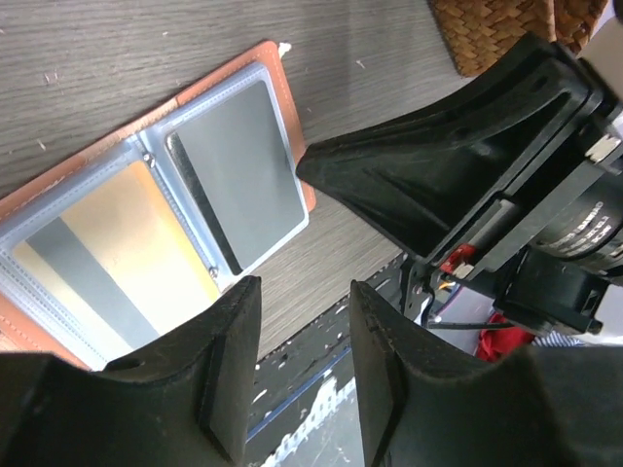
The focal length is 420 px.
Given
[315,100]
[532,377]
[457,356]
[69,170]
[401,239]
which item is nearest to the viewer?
[532,377]

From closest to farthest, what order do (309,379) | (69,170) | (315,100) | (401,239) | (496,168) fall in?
(69,170), (496,168), (401,239), (315,100), (309,379)

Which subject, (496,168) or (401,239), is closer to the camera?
(496,168)

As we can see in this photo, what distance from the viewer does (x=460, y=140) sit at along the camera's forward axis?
170 millimetres

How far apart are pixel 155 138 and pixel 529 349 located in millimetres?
165

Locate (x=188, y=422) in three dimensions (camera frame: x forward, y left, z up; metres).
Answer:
(0.061, 0.018, -0.028)

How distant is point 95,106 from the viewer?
0.152m

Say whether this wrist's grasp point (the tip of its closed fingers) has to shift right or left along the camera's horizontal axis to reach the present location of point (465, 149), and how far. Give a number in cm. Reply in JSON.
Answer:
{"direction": "right", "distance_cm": 6.7}

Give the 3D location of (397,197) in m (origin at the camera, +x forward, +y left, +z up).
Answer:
(0.201, -0.041, 0.017)

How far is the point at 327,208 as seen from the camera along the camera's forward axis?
0.281 meters

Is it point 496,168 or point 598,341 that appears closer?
point 496,168

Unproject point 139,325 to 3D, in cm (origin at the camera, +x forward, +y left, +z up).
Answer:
(20.0, 8.2, -4.4)

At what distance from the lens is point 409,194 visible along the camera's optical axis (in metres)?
0.197

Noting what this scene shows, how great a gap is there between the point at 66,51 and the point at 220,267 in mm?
117

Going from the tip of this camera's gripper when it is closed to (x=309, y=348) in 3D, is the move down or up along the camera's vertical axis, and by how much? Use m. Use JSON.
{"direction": "down", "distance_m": 0.072}

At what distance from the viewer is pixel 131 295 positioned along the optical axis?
0.625 ft

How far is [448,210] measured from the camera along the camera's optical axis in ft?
0.634

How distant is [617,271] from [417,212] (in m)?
0.098

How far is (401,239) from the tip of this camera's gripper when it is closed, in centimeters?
7.9

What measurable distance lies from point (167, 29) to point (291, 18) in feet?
0.219

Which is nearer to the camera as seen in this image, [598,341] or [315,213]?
[315,213]

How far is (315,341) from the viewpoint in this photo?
0.332 metres

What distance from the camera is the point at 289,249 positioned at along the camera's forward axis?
266 mm

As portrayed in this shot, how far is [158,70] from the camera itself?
0.164m

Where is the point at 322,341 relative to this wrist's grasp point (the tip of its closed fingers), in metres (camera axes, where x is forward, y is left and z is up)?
(0.192, -0.012, -0.068)

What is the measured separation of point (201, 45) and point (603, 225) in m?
0.186
